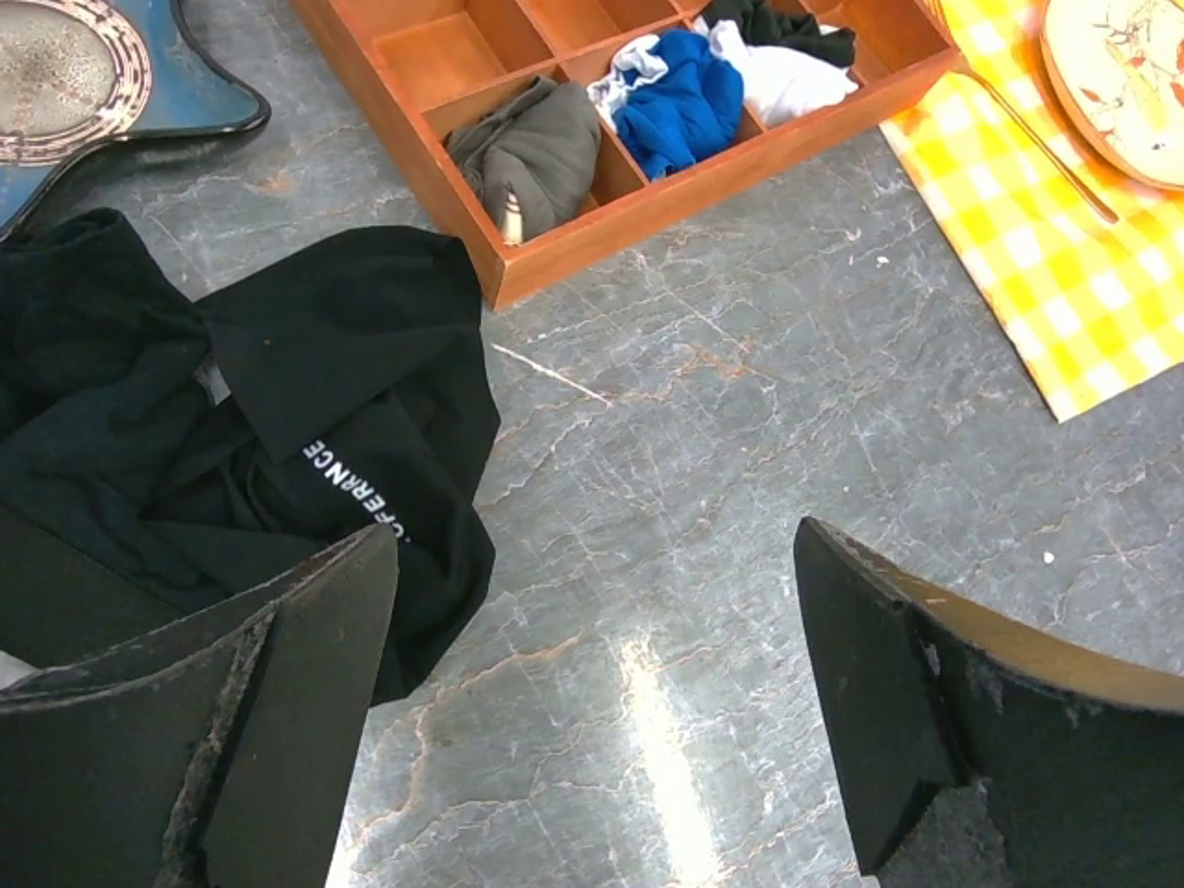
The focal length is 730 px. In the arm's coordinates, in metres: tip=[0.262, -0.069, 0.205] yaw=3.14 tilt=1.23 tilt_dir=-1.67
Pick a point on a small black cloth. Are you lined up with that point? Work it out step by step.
Small black cloth: pixel (356, 420)
Going straight down, the gripper lands at: (493, 626)
Offset right in the picture ≈ -0.065 m
Offset up in the picture ≈ 0.079 m
Picture right, in the arm's axes = (cos(yaw), sin(yaw)) = (cos(3.14), sin(3.14)) = (-1.000, 0.002)
Picture up, in the arm's axes = (-sin(yaw), cos(yaw)) = (-0.002, -1.000)
Move = offset right · picture right + offset up · picture up = -0.065 · (-1.000, 0.002) + 0.079 · (-0.002, -1.000) = (0.065, -0.079) m
Goal = tip + move = (0.262, -0.069) + (0.065, -0.079) = (0.327, -0.148) m
Length of the move = √(0.065² + (-0.079)²) = 0.102 m
Lined up (within 0.02 m)? 0.102 ≥ 0.02, so no
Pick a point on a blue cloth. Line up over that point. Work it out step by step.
Blue cloth: pixel (679, 119)
Going straight down, the gripper lands at: (493, 626)
Offset right in the picture ≈ 0.079 m
Offset up in the picture ≈ 0.251 m
Picture right, in the arm's axes = (cos(yaw), sin(yaw)) = (cos(3.14), sin(3.14)) = (-1.000, 0.002)
Picture up, in the arm's axes = (-sin(yaw), cos(yaw)) = (-0.002, -1.000)
Move = offset right · picture right + offset up · picture up = 0.079 · (-1.000, 0.002) + 0.251 · (-0.002, -1.000) = (-0.080, -0.251) m
Goal = tip + move = (0.262, -0.069) + (-0.080, -0.251) = (0.182, -0.320) m
Length of the move = √((-0.080)² + (-0.251)²) = 0.263 m
Lined up already (within 0.02 m)? 0.263 ≥ 0.02, so no
